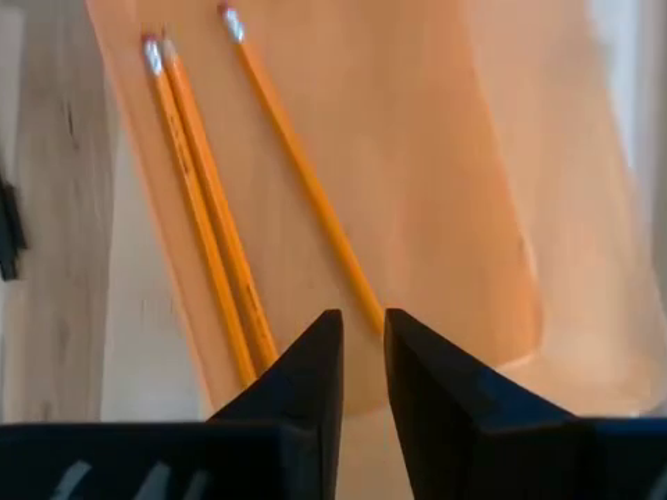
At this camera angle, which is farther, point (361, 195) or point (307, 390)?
point (361, 195)

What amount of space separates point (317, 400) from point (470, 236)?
0.608ft

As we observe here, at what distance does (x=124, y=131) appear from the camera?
203 mm

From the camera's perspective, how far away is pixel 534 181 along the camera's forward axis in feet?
0.779

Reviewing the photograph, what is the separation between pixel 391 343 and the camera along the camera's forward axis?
0.324 feet

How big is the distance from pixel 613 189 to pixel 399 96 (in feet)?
0.426

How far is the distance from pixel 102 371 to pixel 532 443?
0.666 ft

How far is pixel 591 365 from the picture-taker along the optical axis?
0.818 feet

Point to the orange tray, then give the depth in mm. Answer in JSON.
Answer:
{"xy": [456, 181], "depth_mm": 229}

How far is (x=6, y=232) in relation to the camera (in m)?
0.188

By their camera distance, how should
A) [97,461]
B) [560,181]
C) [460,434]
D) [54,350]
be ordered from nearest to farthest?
[97,461] → [460,434] → [54,350] → [560,181]

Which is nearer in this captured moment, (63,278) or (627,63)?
(63,278)

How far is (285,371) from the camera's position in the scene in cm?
7.2

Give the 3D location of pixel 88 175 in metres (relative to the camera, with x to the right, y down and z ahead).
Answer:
(-0.111, -0.034, 0.200)

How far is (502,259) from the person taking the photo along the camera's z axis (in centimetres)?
23.5

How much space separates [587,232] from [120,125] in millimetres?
243

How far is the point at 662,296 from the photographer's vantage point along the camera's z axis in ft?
0.846

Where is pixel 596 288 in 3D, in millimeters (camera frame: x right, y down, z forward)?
(144, 21, 248)
